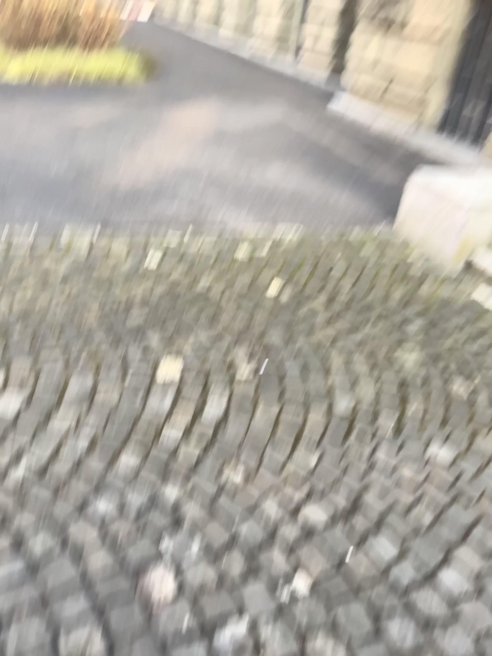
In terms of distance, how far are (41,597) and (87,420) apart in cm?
62

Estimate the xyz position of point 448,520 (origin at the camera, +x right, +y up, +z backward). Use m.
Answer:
(0.61, -0.59, -1.62)

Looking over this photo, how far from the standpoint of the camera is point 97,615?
1.28m

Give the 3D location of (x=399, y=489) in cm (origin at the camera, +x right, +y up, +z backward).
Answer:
(49, -54, -174)

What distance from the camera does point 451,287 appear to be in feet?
9.10

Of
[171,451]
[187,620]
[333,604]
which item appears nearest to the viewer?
[187,620]

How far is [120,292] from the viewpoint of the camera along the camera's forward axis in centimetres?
256

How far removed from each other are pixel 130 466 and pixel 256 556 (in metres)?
0.48

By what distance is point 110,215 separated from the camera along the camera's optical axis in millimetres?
4180

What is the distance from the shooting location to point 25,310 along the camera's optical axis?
235 centimetres

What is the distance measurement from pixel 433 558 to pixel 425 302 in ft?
4.84

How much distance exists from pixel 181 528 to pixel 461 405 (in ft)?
3.48

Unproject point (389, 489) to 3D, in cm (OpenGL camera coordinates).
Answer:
(46, -54, -174)

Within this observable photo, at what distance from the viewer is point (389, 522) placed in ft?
5.40

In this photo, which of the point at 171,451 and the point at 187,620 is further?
the point at 171,451

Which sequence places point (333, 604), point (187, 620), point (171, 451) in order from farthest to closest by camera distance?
point (171, 451)
point (333, 604)
point (187, 620)

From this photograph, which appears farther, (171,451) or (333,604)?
(171,451)

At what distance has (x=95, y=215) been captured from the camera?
412 cm

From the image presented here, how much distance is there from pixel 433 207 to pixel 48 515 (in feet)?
9.00

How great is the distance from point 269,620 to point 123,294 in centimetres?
163

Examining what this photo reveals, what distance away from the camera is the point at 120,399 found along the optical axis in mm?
1915

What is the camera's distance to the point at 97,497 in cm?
158
